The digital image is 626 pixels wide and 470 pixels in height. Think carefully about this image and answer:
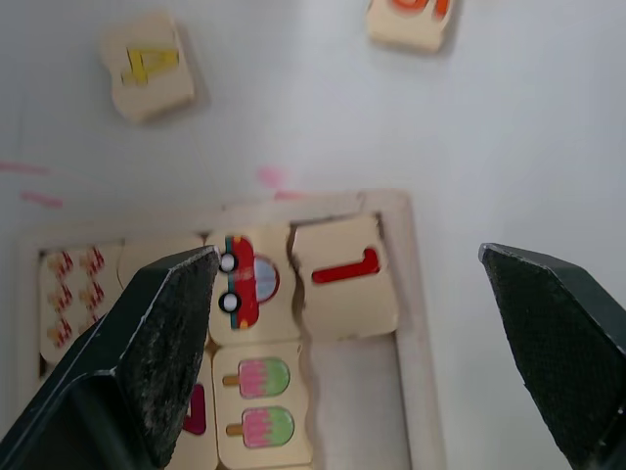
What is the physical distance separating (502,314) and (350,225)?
51 mm

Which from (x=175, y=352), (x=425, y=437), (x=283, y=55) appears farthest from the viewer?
(x=283, y=55)

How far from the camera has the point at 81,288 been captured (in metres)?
0.12

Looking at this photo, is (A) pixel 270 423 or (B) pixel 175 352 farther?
(A) pixel 270 423

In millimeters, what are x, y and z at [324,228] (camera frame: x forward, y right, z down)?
(124, 4, -1)

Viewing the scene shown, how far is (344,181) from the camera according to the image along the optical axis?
0.13 metres

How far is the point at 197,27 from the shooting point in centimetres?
14.0

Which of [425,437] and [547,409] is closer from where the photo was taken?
[547,409]

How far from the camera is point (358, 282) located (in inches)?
4.71

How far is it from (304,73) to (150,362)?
0.355 feet

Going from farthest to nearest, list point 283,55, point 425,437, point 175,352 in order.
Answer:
point 283,55
point 425,437
point 175,352

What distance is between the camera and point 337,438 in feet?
0.38

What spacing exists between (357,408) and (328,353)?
0.061ft

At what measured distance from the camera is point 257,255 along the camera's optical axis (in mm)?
123

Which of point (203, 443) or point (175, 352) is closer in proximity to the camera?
point (175, 352)

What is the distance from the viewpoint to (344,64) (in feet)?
0.44

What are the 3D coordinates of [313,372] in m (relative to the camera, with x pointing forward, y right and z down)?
(0.117, 0.000, 0.043)

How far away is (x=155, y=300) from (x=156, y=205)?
7.2cm

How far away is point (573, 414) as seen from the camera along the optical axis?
0.07 meters

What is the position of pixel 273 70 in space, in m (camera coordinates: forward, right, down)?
(0.136, -0.014, -0.058)

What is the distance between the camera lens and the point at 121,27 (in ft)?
0.44

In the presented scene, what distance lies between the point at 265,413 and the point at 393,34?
0.429ft

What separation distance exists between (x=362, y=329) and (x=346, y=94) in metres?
0.08
